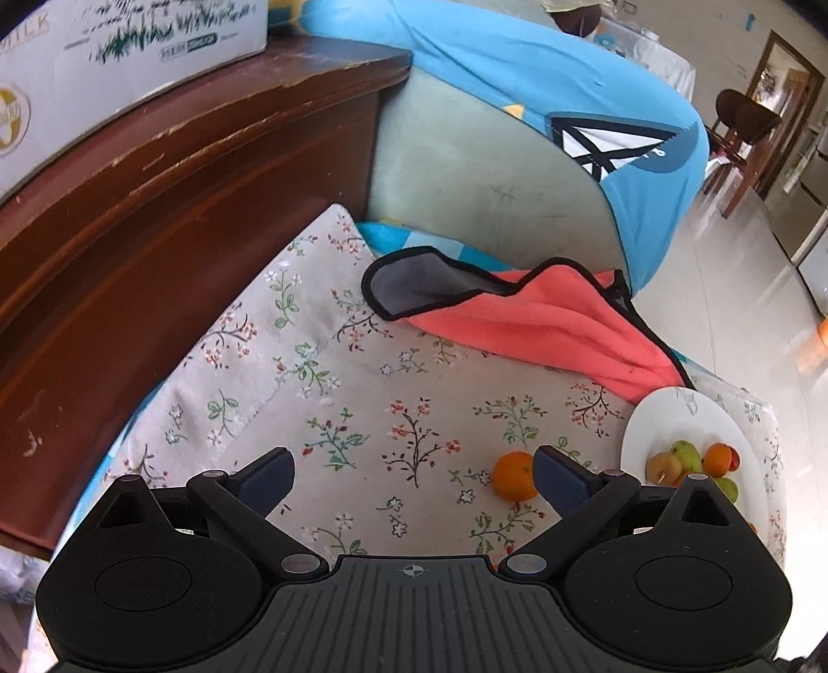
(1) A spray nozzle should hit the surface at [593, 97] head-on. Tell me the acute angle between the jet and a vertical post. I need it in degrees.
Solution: 85
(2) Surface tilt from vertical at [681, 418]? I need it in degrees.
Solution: 75
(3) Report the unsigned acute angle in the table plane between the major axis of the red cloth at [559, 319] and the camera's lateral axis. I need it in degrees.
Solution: 13
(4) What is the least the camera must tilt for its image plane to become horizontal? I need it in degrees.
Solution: 42
